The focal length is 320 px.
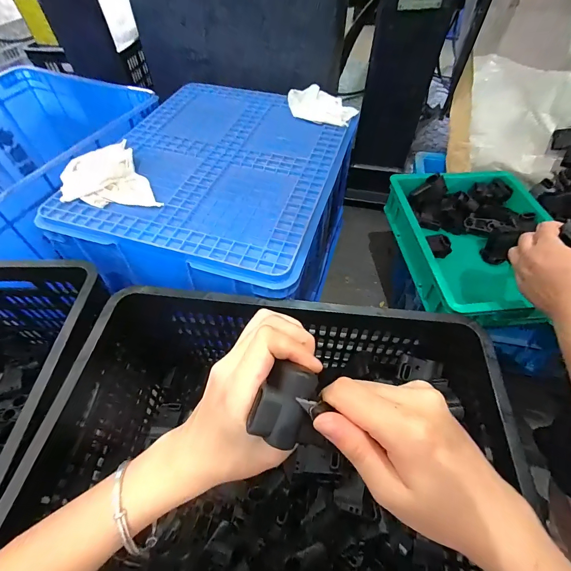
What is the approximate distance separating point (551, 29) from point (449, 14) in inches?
12.39

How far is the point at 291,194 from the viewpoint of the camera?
561 millimetres

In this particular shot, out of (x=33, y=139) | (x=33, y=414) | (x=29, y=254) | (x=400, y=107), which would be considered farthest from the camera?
(x=33, y=139)

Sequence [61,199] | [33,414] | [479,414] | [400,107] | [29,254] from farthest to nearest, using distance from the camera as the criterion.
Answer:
[400,107], [29,254], [61,199], [479,414], [33,414]

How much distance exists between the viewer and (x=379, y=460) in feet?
0.526

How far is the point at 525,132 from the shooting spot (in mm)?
775

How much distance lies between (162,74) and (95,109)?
205mm

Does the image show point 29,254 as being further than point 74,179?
Yes

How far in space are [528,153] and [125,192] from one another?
91.8cm

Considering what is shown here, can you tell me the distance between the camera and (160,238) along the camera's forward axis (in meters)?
0.499

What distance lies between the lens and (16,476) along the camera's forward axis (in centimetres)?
33.3

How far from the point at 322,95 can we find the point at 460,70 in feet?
0.999

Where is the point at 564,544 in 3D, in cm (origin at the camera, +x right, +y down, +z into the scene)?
(34.9, 32.5, 40.3)

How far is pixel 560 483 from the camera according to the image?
357 millimetres

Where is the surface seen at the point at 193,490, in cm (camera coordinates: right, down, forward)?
(-5.9, 13.1, 20.5)

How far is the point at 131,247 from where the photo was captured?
1.670 ft

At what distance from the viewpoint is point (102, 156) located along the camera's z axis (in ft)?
1.914

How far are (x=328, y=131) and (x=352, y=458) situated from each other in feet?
2.144

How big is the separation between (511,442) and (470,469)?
0.270 metres

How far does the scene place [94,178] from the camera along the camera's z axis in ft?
1.829

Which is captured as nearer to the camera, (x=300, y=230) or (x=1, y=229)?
(x=300, y=230)

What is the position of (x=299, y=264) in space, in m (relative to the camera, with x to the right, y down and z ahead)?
(0.021, -0.032, 0.484)

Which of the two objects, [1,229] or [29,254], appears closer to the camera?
[1,229]
